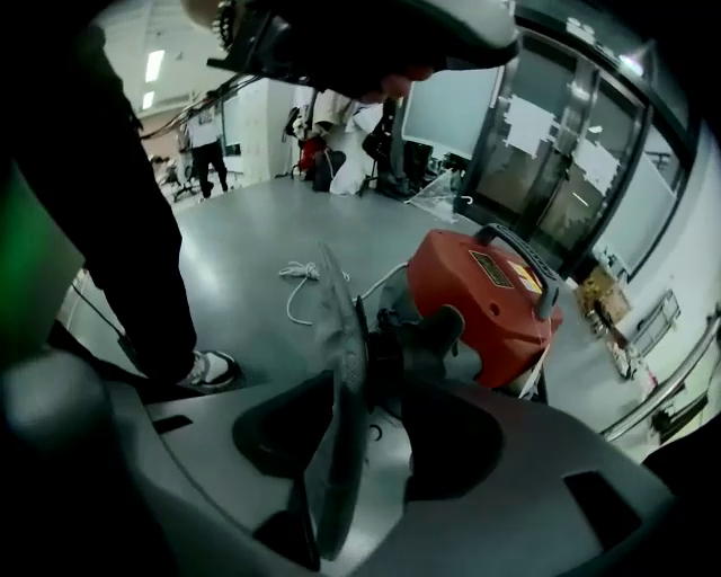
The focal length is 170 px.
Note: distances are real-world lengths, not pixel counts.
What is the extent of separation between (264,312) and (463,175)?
7.696ft

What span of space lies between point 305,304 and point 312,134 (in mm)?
2071

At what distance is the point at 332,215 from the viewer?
1.244 meters

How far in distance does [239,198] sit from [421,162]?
2.313 m

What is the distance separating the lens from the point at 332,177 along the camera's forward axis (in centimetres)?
152.0

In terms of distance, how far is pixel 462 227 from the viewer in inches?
61.30

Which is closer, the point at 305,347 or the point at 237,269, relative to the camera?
the point at 305,347

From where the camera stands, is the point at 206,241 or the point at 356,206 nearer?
the point at 206,241

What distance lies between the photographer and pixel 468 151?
142.0 centimetres

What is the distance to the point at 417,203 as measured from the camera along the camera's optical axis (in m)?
1.677

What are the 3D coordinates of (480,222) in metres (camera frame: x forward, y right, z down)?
(1.784, 1.448, -0.807)

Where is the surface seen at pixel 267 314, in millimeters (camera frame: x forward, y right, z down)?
(582, -355, 101)

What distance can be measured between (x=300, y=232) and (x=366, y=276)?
0.546m

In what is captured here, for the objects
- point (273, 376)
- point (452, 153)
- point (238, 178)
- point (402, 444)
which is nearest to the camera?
point (402, 444)

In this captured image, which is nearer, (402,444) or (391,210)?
(402,444)

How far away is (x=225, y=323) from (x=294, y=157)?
2729 millimetres

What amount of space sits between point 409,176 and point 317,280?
223.3 cm

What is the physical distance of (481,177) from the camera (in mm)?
1499

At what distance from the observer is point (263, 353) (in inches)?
18.99

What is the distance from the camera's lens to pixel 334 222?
1.163 meters

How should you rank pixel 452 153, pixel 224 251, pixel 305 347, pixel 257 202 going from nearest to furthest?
1. pixel 305 347
2. pixel 224 251
3. pixel 257 202
4. pixel 452 153

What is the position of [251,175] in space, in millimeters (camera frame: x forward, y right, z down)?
(2235, -1850, -1879)

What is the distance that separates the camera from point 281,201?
53.09 inches
